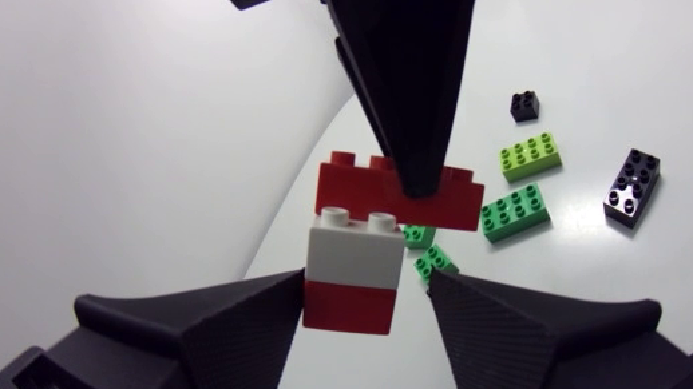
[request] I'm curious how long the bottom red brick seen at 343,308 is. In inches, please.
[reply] about 1.2 inches
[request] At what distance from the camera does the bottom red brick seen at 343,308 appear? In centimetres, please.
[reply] about 9.9 centimetres
